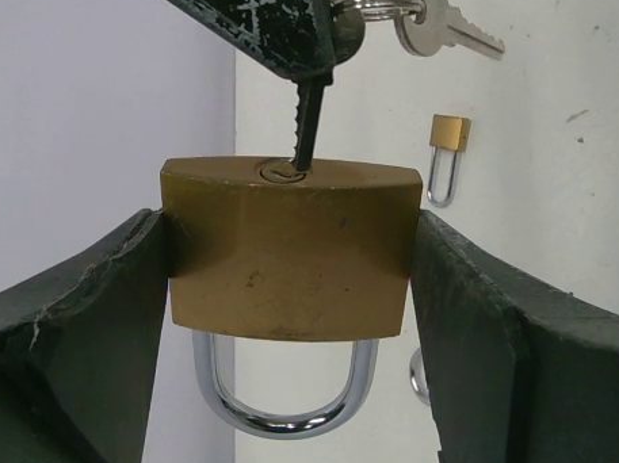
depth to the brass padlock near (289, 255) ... 13 centimeters
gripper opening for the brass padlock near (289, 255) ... 6 centimeters
